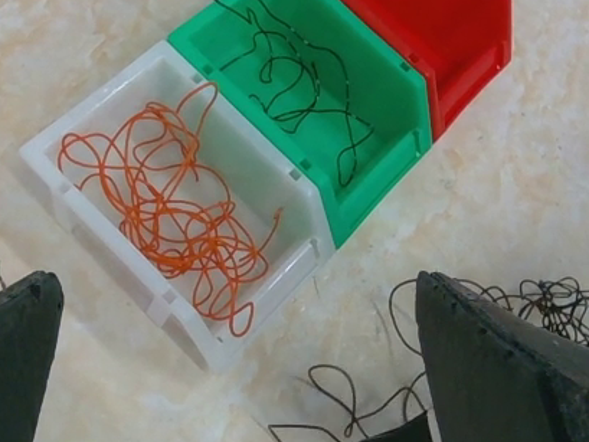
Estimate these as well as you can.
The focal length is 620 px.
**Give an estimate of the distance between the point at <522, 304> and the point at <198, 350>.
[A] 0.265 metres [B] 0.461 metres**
A

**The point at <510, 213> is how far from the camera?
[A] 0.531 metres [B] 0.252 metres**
A

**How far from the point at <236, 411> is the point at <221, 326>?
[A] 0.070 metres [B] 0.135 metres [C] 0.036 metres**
A

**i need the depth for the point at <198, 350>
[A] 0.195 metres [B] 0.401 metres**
B

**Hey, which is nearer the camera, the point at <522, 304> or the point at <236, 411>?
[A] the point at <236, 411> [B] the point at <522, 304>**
A

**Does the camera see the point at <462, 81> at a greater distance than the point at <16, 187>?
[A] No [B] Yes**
B

